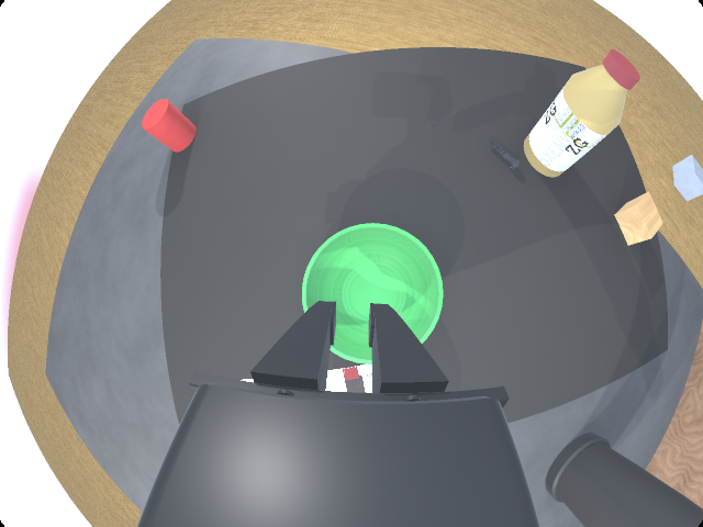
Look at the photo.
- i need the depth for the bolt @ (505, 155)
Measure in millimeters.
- 227 millimeters from the camera.
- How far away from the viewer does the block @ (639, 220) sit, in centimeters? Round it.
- Its depth is about 17 centimeters.
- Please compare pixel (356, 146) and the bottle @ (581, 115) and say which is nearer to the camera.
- That's the bottle @ (581, 115).
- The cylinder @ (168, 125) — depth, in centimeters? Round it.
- Roughly 24 centimeters from the viewpoint.
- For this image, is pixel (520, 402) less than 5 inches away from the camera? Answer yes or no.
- No.
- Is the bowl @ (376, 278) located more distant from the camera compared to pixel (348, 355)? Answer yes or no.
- Yes.
